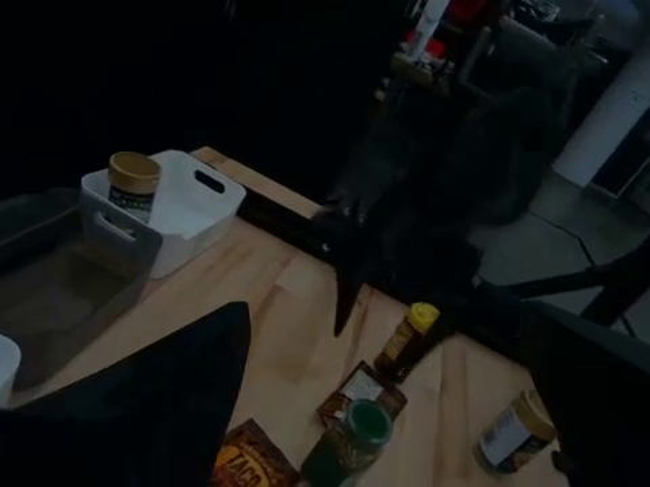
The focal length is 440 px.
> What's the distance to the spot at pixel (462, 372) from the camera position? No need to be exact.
The spot at pixel (462, 372) sits about 26 in away.
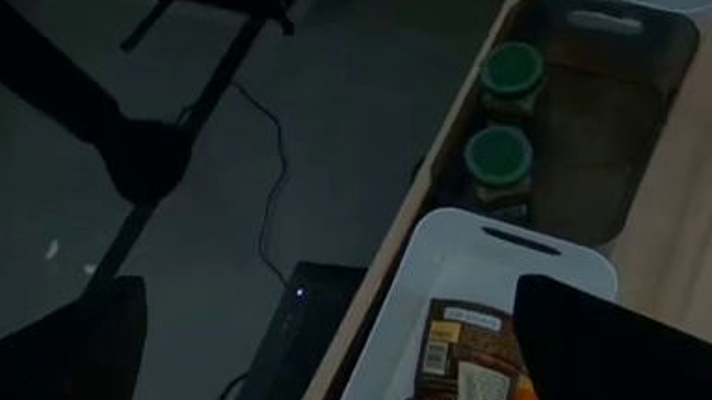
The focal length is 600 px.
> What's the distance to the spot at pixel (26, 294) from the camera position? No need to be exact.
The spot at pixel (26, 294) sits about 69 in away.
